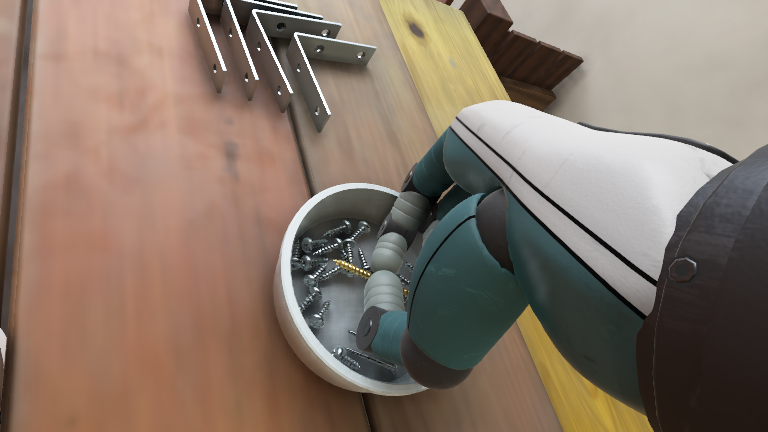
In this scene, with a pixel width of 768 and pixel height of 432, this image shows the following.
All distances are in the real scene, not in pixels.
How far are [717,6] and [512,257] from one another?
48.28 inches

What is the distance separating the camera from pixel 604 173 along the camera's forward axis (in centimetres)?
6.6

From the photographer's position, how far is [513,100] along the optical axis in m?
1.164

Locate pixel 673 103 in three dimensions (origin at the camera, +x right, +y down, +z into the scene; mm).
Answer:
(733, -285, 984)

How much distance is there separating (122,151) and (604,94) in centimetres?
125.6

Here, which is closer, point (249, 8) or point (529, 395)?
point (529, 395)

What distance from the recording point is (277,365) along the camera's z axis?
0.153m

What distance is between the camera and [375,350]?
0.442 ft

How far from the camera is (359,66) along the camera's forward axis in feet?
0.917

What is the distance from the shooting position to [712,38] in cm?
91.8

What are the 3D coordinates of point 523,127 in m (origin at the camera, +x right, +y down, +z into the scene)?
(0.035, -0.022, 0.096)

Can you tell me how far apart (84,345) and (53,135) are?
8.5 cm

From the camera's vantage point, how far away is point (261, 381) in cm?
14.7

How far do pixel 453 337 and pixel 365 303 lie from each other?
2.57 inches

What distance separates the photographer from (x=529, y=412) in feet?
0.671

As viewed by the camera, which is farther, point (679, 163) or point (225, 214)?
point (225, 214)

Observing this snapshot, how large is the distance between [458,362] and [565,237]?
0.173 feet

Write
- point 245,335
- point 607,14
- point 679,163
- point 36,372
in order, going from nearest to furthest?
point 679,163 → point 36,372 → point 245,335 → point 607,14

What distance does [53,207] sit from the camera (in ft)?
0.462

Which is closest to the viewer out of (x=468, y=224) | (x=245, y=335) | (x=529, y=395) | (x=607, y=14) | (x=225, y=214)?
(x=468, y=224)

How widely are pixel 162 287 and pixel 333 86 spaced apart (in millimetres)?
163

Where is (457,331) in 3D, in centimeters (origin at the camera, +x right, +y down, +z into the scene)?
(1.8, 2.9, 9.7)

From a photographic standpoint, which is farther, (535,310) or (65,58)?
(65,58)
